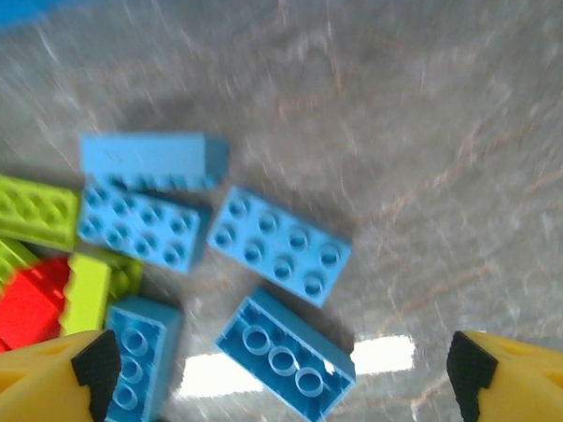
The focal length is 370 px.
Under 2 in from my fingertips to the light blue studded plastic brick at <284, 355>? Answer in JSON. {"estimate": false}
